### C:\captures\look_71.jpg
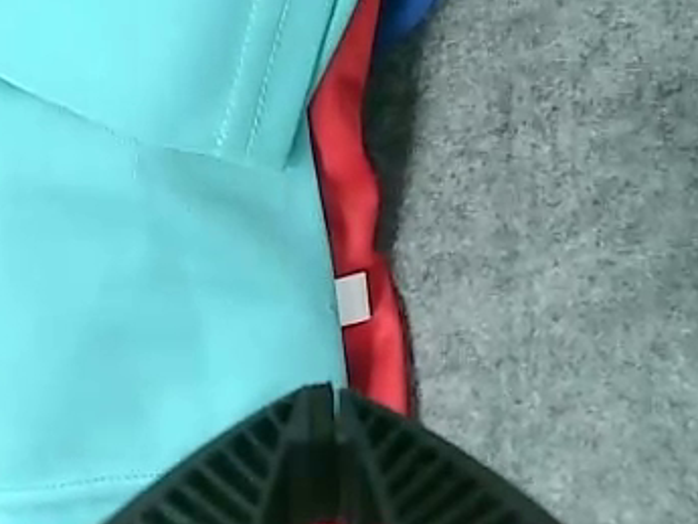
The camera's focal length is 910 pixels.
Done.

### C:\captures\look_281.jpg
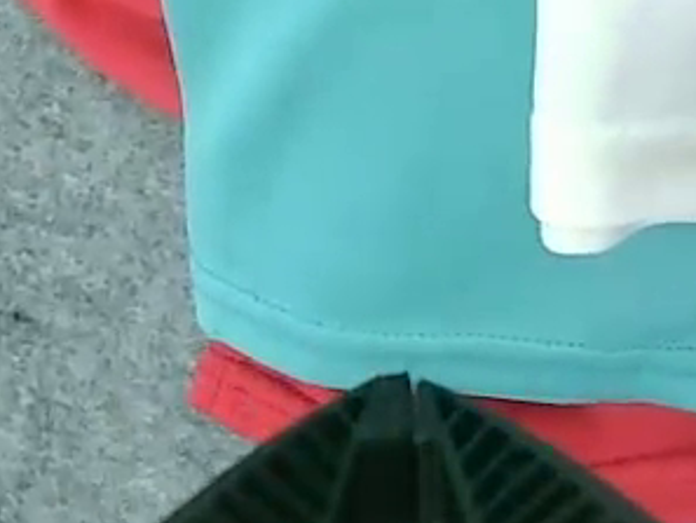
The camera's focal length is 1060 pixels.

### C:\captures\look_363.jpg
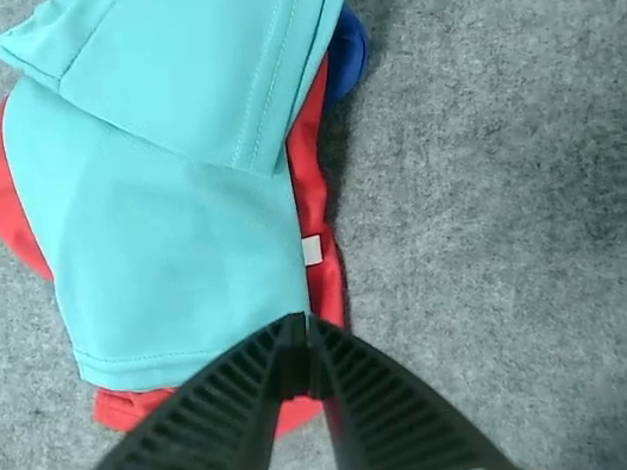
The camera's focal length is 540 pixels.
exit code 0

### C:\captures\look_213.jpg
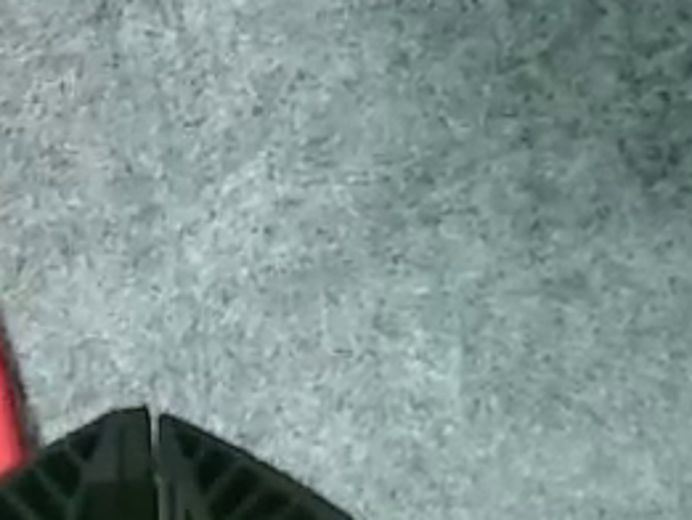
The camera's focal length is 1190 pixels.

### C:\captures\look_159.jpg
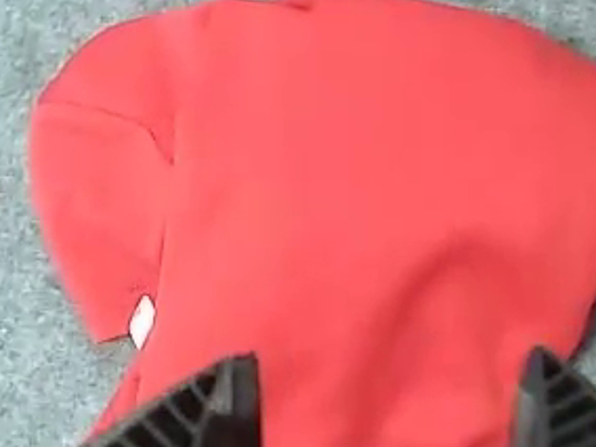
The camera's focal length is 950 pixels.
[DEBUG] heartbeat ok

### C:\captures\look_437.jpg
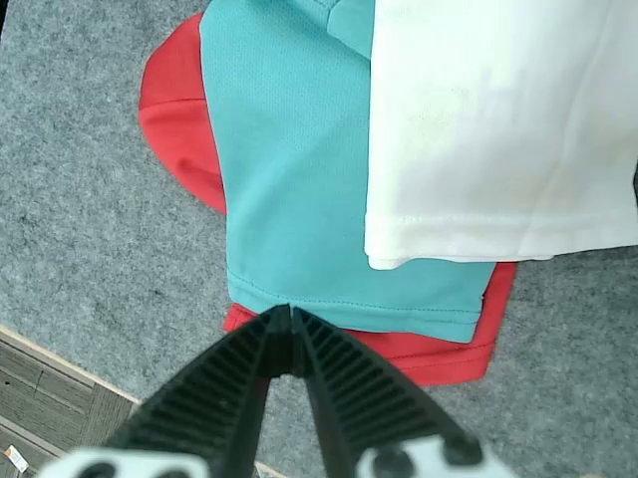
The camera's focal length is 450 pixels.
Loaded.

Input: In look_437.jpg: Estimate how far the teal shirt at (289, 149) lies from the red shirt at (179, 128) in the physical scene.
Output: About 0.088 meters.
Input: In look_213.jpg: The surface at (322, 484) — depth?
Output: 0.207 meters, roughly.
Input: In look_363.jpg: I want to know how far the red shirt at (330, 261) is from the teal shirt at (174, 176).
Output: Roughly 0.083 meters in a straight line.
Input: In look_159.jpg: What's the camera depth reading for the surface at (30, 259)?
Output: 0.376 meters or so.
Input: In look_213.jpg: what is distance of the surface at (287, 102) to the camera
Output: Roughly 0.202 meters from the viewpoint.
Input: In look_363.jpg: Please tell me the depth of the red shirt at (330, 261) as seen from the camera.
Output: Around 0.260 meters.
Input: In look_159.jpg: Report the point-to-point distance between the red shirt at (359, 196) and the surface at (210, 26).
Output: Estimated: 0.081 meters.
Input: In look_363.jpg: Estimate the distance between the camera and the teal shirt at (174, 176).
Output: Estimated at 0.227 meters.
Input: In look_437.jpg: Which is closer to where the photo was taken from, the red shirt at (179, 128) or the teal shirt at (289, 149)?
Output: The teal shirt is the nearer one.
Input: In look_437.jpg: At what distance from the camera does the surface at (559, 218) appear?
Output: 0.202 meters.
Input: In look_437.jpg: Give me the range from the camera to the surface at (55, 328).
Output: Approximately 0.311 meters.
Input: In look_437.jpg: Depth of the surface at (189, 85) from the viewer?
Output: The depth is 0.233 meters.
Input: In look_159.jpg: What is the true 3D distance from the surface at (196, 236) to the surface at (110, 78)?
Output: About 0.088 meters.
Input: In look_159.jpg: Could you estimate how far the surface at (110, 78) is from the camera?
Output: 0.349 meters, roughly.
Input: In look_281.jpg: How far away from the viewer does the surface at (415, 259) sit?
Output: Estimated at 0.207 meters.
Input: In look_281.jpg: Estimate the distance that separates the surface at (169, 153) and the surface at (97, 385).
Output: Roughly 0.065 meters in a straight line.
